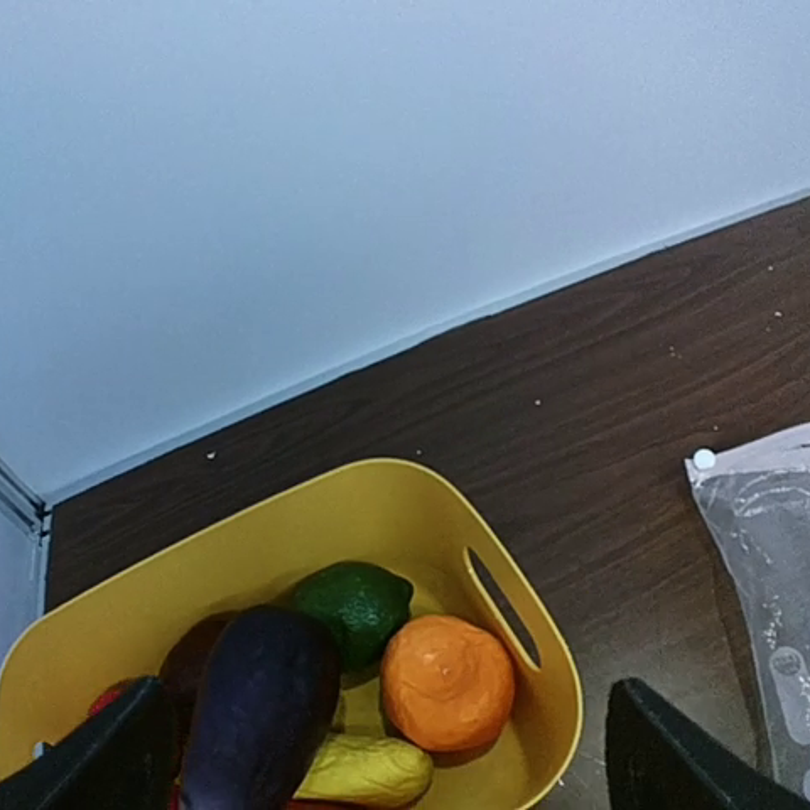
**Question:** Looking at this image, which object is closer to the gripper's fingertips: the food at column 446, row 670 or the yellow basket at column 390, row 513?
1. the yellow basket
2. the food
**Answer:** 2.

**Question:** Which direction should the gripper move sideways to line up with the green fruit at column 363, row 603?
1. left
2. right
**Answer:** 1.

